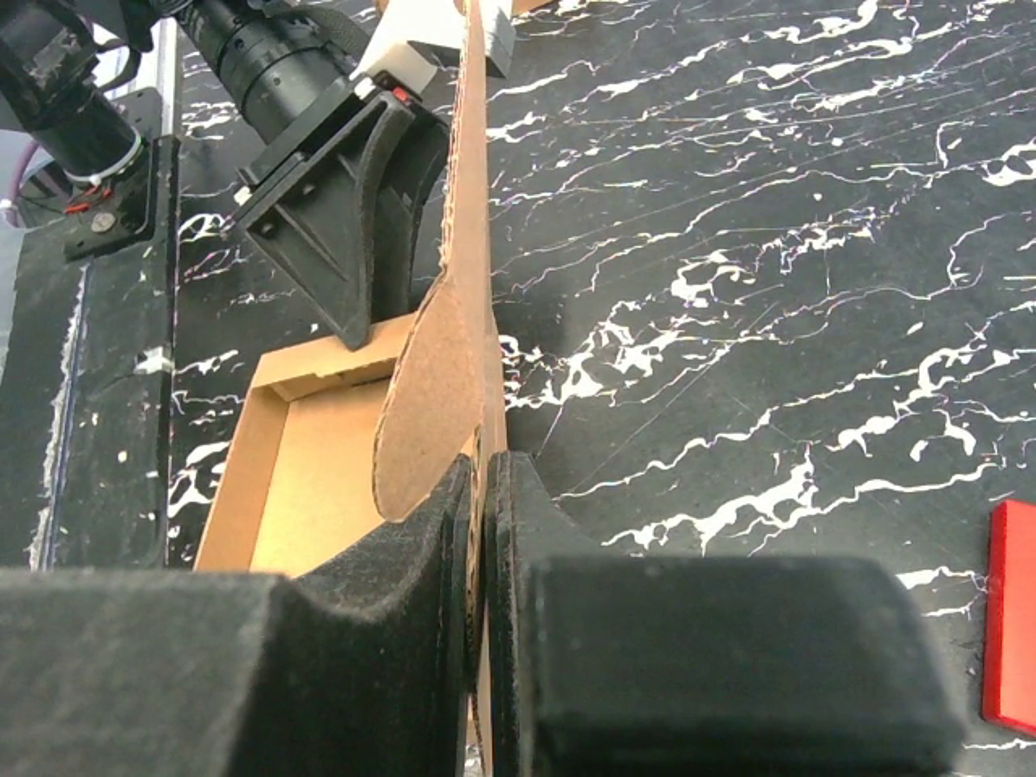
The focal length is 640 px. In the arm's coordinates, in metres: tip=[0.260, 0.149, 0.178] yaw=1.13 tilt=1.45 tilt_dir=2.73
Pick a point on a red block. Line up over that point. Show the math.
Red block: pixel (1009, 695)
Going straight down, the gripper lands at: (561, 623)
Offset right in the picture ≈ 0.164 m
Offset up in the picture ≈ -0.036 m
Picture right, in the arm's axes = (cos(yaw), sin(yaw)) = (cos(1.13), sin(1.13)) = (0.427, 0.904)
Picture up, in the arm's axes = (-sin(yaw), cos(yaw)) = (-0.904, 0.427)
Move = offset right × picture right + offset up × picture up = 0.164 × (0.427, 0.904) + (-0.036) × (-0.904, 0.427) = (0.103, 0.133) m
Target = tip + move = (0.260, 0.149) + (0.103, 0.133) = (0.363, 0.282) m
Length of the move = √(0.103² + 0.133²) = 0.168 m
Lined up to begin with (within 0.02 m)? 0.168 ≥ 0.02, so no
